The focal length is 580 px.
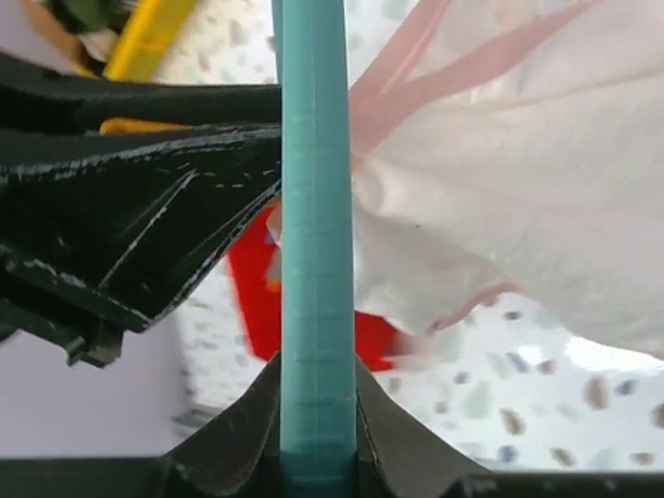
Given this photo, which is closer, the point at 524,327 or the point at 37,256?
the point at 37,256

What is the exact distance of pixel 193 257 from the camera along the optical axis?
18.4cm

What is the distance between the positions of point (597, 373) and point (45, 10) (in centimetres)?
67.0

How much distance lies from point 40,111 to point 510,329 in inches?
11.84

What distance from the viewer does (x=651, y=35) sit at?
0.27 metres

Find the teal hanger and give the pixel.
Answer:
[317,155]

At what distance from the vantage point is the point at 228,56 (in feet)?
2.00

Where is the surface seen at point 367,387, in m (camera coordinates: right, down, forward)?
(0.007, 0.028, 0.112)

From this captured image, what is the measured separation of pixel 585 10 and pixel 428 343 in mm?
243

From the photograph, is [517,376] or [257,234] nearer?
[517,376]

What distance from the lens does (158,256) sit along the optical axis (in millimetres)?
181

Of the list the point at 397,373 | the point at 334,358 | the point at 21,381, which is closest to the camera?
the point at 334,358

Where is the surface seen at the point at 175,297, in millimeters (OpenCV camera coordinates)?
(-51, 16, 186)

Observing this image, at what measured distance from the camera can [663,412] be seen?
30.2 cm

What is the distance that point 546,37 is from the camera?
0.30m

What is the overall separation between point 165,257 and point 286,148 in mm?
105

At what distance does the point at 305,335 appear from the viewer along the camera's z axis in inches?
3.16

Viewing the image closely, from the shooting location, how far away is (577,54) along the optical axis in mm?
295
